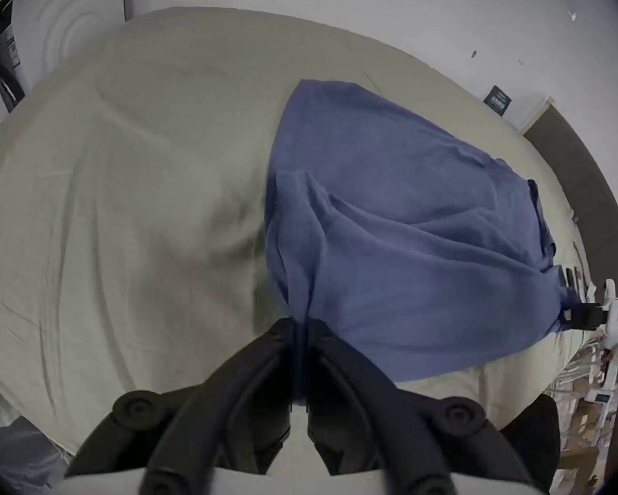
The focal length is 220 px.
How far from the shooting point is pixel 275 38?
1.077 ft

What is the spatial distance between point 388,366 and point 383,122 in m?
0.272

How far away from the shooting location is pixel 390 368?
14.3cm

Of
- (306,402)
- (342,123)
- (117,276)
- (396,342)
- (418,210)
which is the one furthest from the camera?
(342,123)

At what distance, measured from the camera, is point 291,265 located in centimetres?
14.2

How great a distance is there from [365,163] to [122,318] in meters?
0.248

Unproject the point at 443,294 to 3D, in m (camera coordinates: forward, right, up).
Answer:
(0.181, 0.124, -0.045)

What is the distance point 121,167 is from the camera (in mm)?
144

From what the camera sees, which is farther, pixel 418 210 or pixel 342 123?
pixel 342 123

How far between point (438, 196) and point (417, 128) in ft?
0.392

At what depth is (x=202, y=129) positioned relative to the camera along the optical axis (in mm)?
181

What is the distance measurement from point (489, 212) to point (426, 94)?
0.351 m

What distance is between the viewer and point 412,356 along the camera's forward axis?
5.93 inches

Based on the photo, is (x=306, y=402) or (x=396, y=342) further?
(x=396, y=342)

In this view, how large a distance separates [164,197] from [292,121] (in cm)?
15.1

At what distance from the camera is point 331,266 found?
5.98 inches

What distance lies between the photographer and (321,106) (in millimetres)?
231

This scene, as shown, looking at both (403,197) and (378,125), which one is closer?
(403,197)

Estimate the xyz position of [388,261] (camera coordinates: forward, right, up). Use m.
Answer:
(0.169, 0.062, -0.011)

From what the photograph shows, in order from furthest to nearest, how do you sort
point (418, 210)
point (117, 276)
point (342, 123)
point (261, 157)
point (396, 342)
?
point (342, 123)
point (418, 210)
point (261, 157)
point (396, 342)
point (117, 276)

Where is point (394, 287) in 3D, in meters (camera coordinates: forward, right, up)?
(0.165, 0.067, -0.032)

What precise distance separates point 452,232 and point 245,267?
0.206 meters

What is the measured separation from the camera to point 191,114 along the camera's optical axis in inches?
7.27
